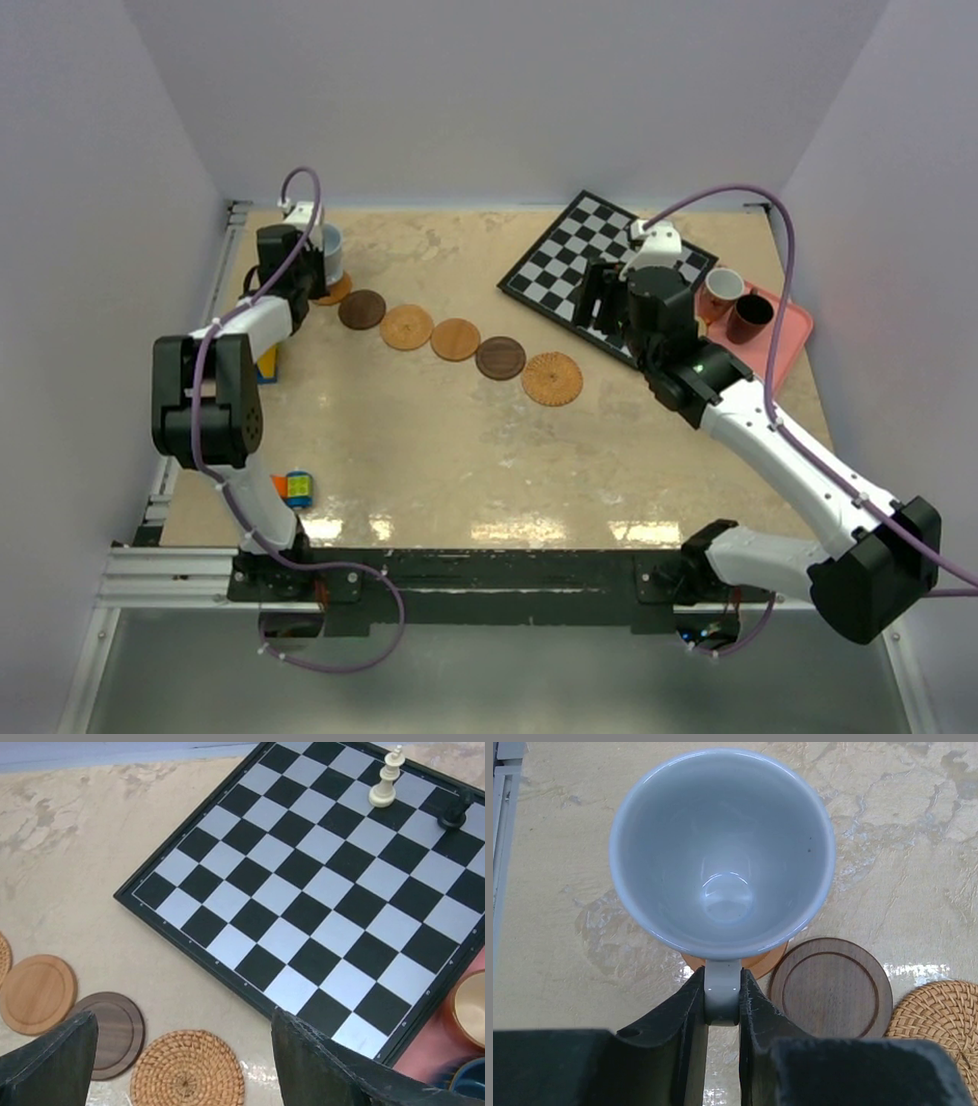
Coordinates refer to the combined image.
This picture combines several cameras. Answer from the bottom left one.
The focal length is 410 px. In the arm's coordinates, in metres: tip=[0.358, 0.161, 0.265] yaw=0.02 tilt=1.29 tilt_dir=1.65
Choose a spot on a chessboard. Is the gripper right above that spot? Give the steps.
Chessboard: pixel (335, 881)
Where the gripper would land: (242, 1096)
Error right in the image ≈ 0.104 m
Error up in the image ≈ 0.198 m
Image right, in the arm's axes = (cos(yaw), sin(yaw)) = (cos(0.02), sin(0.02)) = (1.000, 0.020)
Image up, in the arm's axes = (-sin(yaw), cos(yaw)) = (-0.020, 1.000)
Move = error right * image right + error up * image up = 0.104 * (1.000, 0.020) + 0.198 * (-0.020, 1.000) = (0.100, 0.200) m
Goal = tip + move = (0.358, 0.161) + (0.100, 0.200) = (0.458, 0.361) m
Distance to move = sqrt(0.100^2 + 0.200^2) = 0.224 m
Lined up (within 0.02 m)? 0.224 >= 0.02, so no
